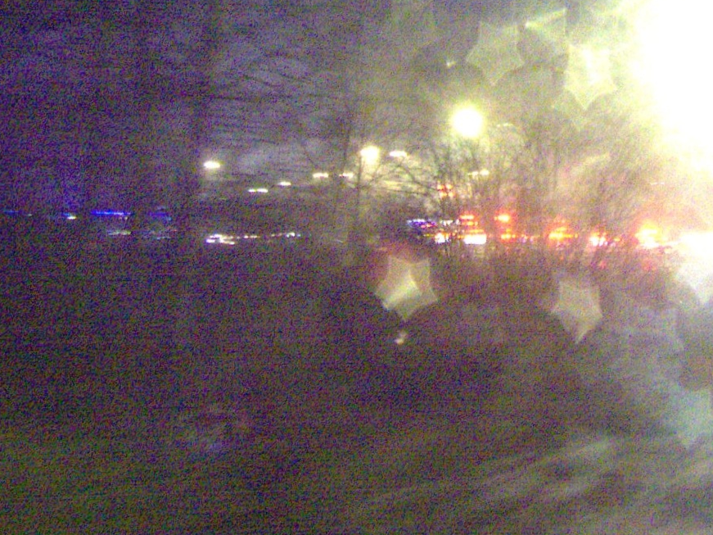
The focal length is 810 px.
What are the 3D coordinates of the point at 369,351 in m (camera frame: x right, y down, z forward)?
(0.16, 0.80, 8.21)

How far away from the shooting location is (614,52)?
38.7 feet

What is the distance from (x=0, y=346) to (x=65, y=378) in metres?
8.06

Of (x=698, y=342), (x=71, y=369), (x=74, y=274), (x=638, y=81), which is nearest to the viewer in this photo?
(x=74, y=274)

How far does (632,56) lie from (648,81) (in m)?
0.80

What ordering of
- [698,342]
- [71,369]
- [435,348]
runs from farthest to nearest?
[71,369] > [435,348] > [698,342]

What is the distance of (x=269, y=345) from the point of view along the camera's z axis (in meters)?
7.10

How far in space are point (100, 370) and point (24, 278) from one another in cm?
323

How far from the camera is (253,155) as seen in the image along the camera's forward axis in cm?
784

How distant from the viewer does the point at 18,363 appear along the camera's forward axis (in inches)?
224

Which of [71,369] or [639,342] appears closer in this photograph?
[639,342]

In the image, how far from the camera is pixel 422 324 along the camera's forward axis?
6490 millimetres

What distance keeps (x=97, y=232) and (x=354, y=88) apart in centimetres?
352

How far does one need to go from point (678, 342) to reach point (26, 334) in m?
4.74

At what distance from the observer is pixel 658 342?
6269 mm

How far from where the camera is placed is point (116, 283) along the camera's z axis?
19.4 feet

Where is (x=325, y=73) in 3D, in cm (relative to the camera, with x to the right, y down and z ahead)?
(-26, -171, 750)

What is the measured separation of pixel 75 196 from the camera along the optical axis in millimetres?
5214

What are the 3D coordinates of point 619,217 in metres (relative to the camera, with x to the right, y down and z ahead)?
(3.85, -0.69, 11.44)

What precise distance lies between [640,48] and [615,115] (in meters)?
1.01

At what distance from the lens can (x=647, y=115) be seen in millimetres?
10635

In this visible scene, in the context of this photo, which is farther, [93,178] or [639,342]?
[639,342]
